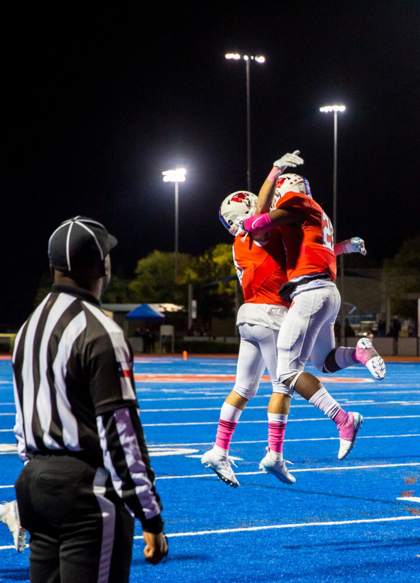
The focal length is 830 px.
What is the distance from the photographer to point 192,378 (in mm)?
24891

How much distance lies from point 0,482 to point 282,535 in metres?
3.28

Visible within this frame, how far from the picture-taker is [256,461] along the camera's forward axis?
938cm

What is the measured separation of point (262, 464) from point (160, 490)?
1.65 m

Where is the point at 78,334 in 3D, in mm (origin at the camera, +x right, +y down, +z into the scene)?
(-473, 153, 2975)

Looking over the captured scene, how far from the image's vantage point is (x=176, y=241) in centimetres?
5559

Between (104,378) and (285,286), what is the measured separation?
3738 mm

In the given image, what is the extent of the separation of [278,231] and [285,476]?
193 centimetres

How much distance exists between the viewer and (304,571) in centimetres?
504

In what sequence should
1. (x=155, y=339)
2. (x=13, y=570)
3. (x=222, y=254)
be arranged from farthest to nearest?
1. (x=222, y=254)
2. (x=155, y=339)
3. (x=13, y=570)

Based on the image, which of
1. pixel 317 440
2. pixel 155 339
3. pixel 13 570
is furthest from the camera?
pixel 155 339

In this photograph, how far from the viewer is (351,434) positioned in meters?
6.32

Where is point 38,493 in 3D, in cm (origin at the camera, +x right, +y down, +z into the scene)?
(-62, 73, 299)

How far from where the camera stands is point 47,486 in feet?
9.76

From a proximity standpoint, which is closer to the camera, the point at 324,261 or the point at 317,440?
the point at 324,261

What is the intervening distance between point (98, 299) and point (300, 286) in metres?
3.38

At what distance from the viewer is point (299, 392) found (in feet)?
21.1

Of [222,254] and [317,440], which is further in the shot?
[222,254]

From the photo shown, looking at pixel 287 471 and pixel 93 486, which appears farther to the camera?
pixel 287 471

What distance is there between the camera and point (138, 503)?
2912 mm

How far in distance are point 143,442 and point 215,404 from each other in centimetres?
1370

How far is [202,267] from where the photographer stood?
5947cm

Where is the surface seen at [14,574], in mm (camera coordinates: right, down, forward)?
(-1175, 1697, 4973)
